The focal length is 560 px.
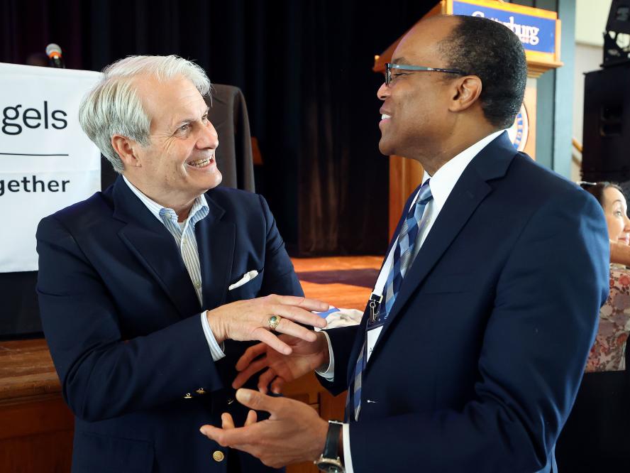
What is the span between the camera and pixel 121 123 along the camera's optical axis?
1202 mm

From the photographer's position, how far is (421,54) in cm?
106

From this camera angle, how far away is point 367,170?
626cm

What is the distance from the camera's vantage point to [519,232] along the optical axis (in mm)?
819

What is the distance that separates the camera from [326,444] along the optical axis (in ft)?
2.67

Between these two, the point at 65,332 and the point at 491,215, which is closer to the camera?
the point at 491,215

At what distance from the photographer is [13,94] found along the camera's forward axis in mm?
1716

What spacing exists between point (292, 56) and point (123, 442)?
196 inches

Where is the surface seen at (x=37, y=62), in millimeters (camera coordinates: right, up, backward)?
(-1268, 797, -2538)

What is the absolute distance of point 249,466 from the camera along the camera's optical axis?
119cm

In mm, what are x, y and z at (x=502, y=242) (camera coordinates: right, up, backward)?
(277, -9, -831)

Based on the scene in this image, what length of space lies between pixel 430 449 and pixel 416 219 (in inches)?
16.2

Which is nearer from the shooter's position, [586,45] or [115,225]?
[115,225]

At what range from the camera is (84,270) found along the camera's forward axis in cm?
109

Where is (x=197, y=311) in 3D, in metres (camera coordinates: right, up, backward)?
(-0.25, -0.16, -1.18)

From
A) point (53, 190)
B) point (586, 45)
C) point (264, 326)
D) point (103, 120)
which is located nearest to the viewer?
point (264, 326)

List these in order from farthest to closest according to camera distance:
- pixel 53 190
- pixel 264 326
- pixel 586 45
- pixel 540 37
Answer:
pixel 586 45
pixel 540 37
pixel 53 190
pixel 264 326

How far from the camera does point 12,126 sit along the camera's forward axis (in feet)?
5.66

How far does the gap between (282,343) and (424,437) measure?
30 cm

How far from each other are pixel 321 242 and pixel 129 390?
16.3 feet

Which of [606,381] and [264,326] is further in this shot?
[606,381]

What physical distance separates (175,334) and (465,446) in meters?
0.54

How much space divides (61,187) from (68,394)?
3.20ft
